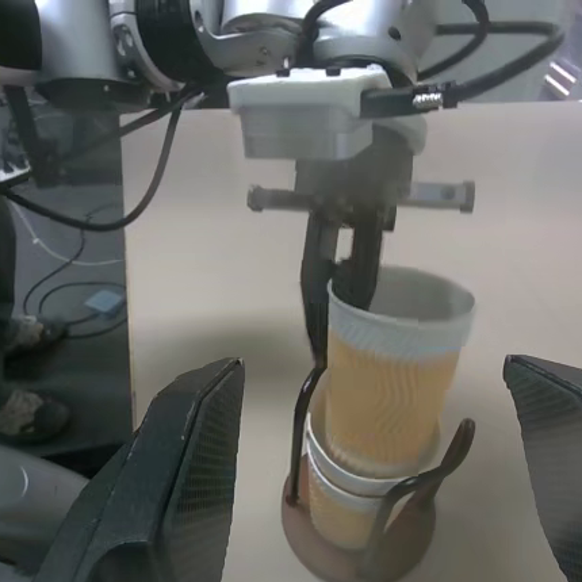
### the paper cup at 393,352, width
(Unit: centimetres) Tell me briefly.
5.6 centimetres, roughly.

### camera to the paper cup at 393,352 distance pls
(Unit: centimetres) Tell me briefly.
It's roughly 21.8 centimetres from the lens.

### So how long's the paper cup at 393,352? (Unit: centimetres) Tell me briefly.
Roughly 10.2 centimetres at its longest.

